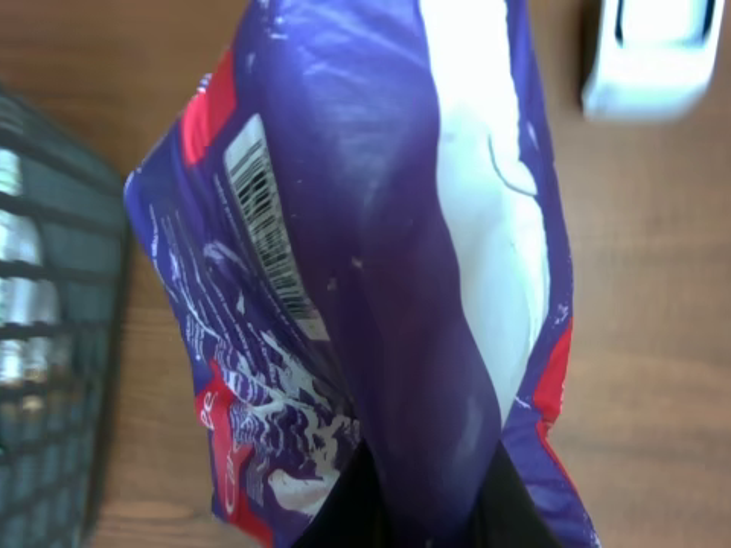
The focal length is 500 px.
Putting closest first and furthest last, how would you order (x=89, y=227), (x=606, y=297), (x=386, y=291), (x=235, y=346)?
(x=386, y=291), (x=235, y=346), (x=89, y=227), (x=606, y=297)

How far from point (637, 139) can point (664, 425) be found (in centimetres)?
24.9

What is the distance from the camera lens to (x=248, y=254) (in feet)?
0.350

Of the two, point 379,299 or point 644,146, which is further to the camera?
point 644,146

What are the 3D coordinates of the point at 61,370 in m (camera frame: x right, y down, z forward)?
(-0.199, 0.064, 0.344)

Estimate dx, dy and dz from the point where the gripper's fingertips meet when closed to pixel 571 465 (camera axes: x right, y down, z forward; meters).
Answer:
(0.165, 0.127, 0.305)

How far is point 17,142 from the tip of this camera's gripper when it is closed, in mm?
308

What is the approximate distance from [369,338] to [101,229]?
0.363m

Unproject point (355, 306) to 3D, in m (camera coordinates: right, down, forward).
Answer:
(-0.001, 0.005, 0.081)

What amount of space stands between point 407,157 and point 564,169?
38.4 cm

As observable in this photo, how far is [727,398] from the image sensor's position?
38.9 cm

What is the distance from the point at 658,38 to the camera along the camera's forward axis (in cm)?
35.5

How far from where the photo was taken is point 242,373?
0.126 metres

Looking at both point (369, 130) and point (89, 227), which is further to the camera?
point (89, 227)

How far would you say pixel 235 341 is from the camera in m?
0.123

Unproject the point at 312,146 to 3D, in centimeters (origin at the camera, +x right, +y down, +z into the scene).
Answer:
(-0.9, -2.2, 8.6)

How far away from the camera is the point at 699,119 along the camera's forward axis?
1.346 ft

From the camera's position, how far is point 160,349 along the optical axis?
0.448m

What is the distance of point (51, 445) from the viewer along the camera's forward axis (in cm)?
34.0

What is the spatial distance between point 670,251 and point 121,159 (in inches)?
19.46

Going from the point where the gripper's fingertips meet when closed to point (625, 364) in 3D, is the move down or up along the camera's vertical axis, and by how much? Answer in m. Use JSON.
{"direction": "down", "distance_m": 0.043}

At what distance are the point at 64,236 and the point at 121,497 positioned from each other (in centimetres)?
23.8

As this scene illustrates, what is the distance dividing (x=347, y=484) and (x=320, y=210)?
43 millimetres

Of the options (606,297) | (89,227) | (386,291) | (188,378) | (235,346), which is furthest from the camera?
(188,378)

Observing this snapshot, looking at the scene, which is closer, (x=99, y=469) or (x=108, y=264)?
(x=108, y=264)

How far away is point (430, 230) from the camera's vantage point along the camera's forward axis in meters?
0.080

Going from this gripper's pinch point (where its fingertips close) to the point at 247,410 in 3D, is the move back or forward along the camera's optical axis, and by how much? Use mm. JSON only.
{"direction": "forward", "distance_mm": 34}
